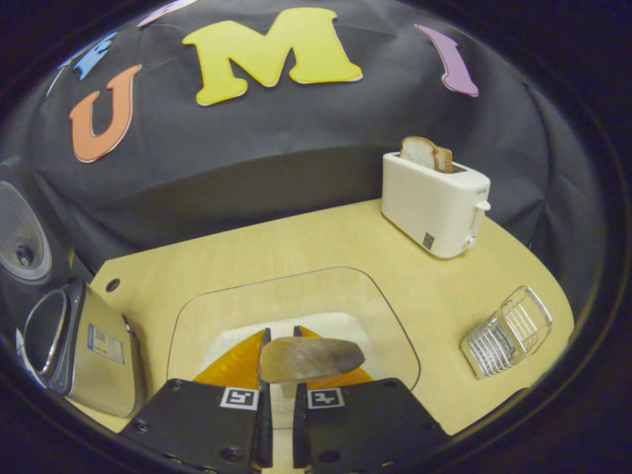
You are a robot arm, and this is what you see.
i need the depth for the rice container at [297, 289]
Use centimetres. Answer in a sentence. The depth is 34.2 cm.
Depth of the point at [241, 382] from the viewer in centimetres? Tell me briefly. 6.9 cm.
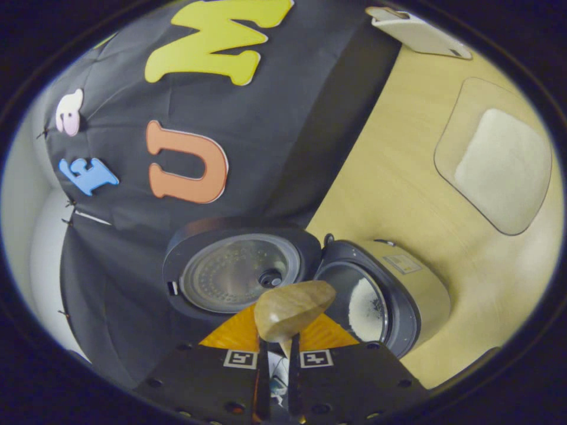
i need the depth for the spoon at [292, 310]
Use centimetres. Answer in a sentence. The depth is 7.9 cm.
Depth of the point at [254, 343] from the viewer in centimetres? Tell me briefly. 7.0 cm.
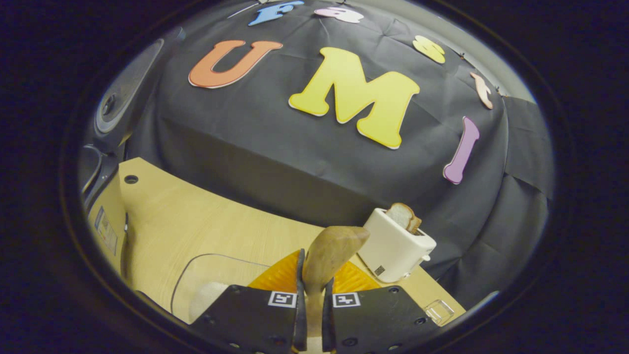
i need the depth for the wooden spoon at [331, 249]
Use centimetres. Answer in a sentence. The depth is 7.6 cm.
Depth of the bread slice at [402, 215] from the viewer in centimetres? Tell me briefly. 37.7 cm.
